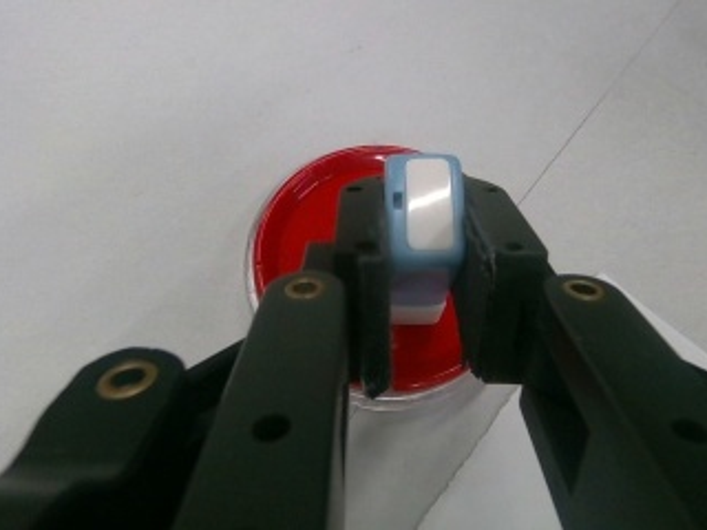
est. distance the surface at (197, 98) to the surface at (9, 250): 75 millimetres
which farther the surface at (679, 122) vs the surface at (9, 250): The surface at (679, 122)
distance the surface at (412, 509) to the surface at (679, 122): 180 millimetres
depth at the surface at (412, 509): 121 millimetres
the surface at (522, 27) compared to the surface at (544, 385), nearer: The surface at (544, 385)
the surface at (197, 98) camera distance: 170 millimetres
